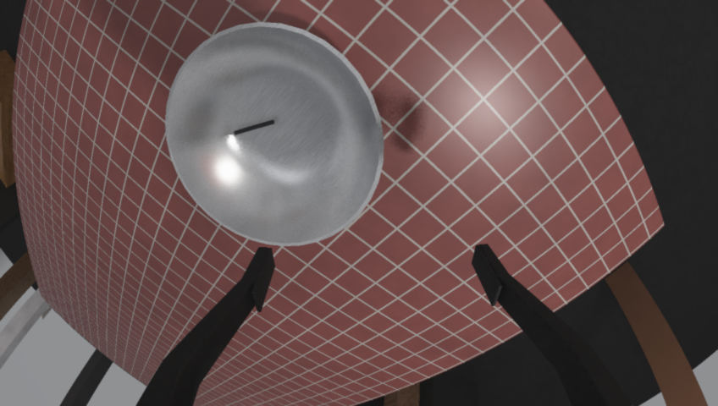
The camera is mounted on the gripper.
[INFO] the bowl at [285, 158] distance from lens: 26.7cm
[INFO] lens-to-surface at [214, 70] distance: 20.7cm
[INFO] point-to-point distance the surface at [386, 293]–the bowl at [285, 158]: 18.6cm
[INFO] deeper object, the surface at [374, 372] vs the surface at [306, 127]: the surface at [374, 372]
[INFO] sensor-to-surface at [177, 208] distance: 32.0cm
